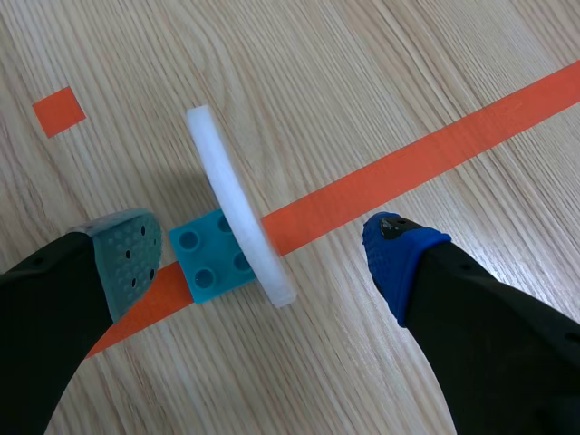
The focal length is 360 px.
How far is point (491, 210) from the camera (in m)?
0.172
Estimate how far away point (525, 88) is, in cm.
18.6
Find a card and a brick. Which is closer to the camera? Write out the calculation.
Card: pixel (237, 209), depth ≈ 7.9 cm
Brick: pixel (209, 262), depth ≈ 14.0 cm
Comparison: 7.9 < 14.0
Answer: card
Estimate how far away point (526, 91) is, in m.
0.186
